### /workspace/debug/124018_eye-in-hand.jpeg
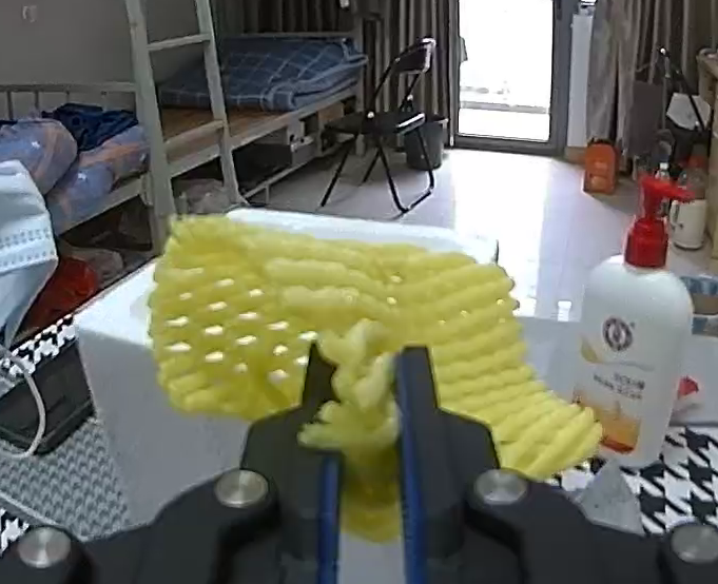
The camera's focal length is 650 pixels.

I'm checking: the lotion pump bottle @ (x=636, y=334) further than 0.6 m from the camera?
No
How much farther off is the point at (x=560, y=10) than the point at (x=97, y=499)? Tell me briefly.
2.93 m, approximately.
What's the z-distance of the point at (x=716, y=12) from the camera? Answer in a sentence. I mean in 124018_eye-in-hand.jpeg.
The point at (x=716, y=12) sits about 2.83 m away.
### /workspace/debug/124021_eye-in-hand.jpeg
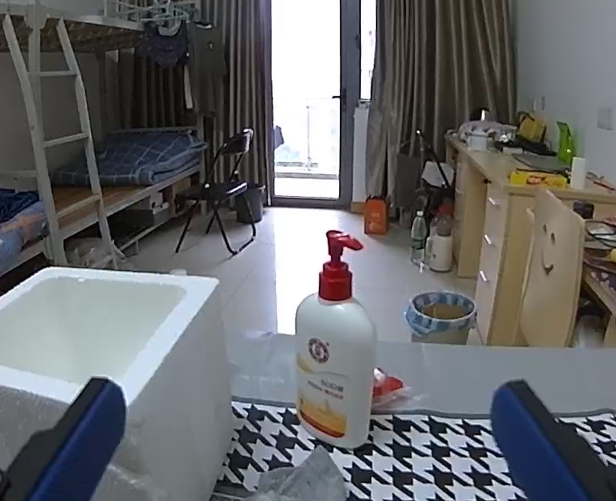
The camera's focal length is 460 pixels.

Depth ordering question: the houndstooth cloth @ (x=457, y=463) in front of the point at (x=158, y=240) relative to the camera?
Yes
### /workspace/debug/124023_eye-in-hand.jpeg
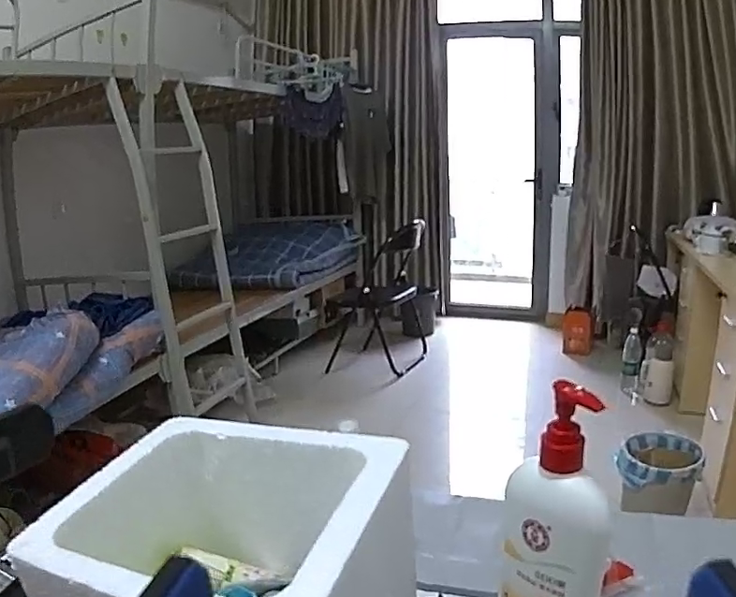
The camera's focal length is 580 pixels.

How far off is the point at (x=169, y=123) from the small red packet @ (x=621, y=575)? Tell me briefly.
Best guess: 3.53 m.
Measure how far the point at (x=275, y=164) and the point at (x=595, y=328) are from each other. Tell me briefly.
Looks like 2.45 m.
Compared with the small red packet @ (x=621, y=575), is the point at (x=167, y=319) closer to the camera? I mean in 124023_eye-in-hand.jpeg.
No
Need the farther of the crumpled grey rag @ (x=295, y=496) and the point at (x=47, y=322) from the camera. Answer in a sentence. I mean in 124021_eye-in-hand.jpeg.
My answer is the point at (x=47, y=322).
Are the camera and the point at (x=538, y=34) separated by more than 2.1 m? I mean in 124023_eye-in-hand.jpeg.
Yes
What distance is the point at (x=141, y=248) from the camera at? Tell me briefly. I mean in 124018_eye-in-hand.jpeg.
Somewhere near 2.36 m.
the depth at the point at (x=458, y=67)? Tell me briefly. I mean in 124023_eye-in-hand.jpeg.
3.62 m from the camera.
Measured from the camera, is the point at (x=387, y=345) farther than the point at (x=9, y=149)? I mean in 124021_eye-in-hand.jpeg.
No
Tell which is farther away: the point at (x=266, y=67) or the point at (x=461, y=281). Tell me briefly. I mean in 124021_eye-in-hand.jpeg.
The point at (x=266, y=67).
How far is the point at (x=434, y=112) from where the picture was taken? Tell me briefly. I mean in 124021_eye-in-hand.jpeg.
About 3.32 m from the camera.
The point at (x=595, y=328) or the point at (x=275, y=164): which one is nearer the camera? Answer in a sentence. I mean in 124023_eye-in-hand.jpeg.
The nearer one is the point at (x=595, y=328).
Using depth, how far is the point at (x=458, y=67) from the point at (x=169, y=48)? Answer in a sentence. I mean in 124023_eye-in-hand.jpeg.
It comes to 1.86 m.
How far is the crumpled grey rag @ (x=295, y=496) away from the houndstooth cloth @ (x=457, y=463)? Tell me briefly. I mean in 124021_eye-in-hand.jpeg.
About 0.15 m, straight-line.
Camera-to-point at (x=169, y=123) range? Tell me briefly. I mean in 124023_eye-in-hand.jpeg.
Estimated at 3.32 m.
